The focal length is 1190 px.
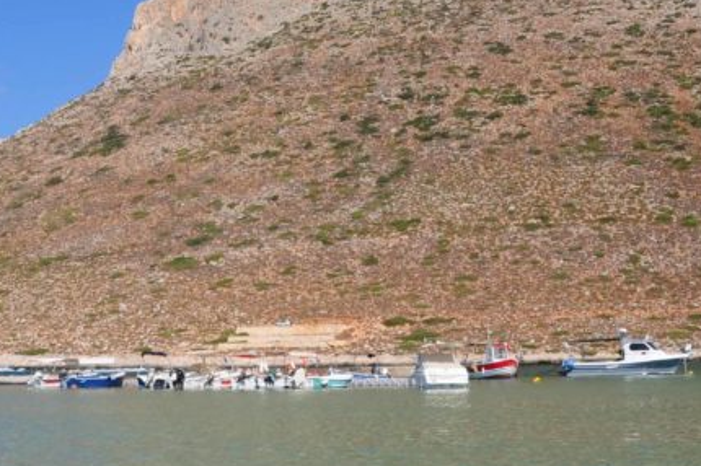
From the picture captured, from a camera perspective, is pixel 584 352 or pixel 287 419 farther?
pixel 584 352

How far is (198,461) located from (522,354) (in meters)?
35.6

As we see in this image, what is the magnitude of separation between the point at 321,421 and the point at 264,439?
5567mm

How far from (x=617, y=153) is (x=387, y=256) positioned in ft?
56.4

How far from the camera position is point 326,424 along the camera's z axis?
36.1 m

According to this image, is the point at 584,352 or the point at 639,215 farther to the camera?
the point at 639,215

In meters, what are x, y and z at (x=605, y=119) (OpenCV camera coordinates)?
(16.91, -7.58, 80.12)

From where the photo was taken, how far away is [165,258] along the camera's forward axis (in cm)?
7348

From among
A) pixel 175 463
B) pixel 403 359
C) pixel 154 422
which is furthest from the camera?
pixel 403 359

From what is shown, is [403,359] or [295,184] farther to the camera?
[295,184]

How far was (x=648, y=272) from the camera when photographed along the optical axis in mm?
65768

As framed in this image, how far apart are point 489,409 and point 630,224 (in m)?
32.5

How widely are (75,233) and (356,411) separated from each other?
4183cm

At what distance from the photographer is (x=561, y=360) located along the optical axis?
5832 cm

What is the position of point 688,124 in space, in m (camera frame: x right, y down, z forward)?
(22.11, -7.17, 79.35)

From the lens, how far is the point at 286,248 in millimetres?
72326

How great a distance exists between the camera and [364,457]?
27502 millimetres

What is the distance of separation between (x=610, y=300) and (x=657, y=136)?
18149 millimetres

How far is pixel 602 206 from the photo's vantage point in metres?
71.4

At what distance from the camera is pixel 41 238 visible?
79138 mm

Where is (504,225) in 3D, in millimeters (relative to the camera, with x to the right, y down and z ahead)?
(9002, -483, 71009)

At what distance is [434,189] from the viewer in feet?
247

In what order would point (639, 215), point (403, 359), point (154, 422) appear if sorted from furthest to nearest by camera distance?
point (639, 215), point (403, 359), point (154, 422)
